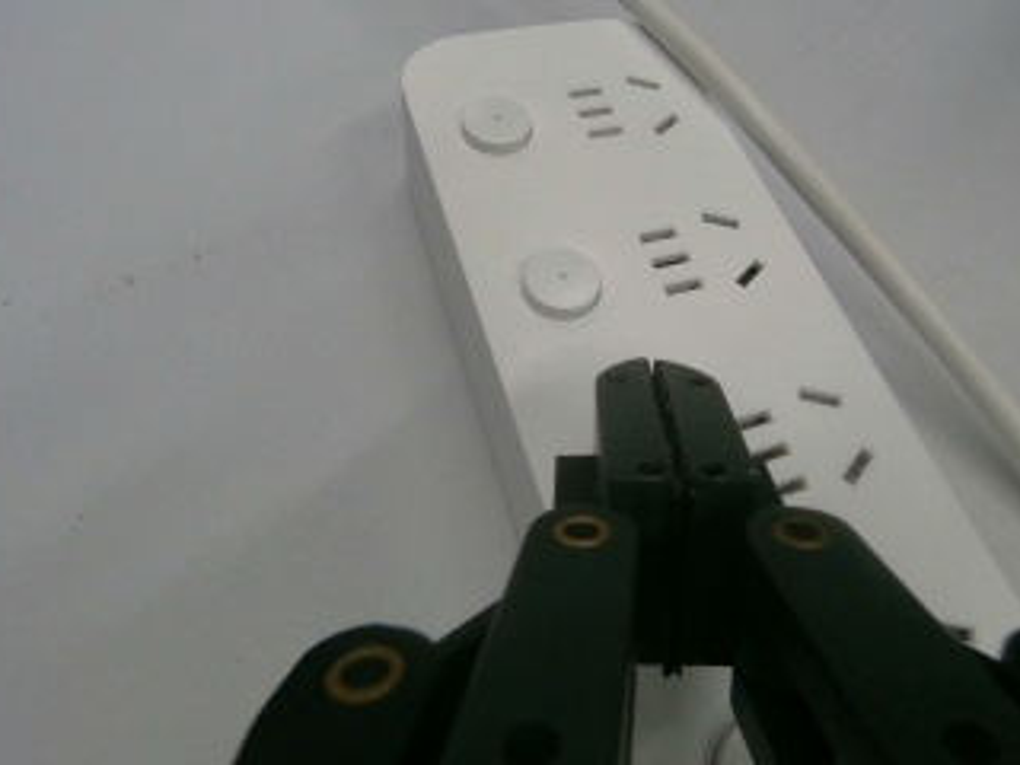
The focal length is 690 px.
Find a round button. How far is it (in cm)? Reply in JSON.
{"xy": [562, 282], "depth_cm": 12.5}
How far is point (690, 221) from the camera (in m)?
0.139
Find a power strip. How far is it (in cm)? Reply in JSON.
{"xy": [616, 247], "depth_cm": 13.3}
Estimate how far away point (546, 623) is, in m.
0.059
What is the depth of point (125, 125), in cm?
17.1
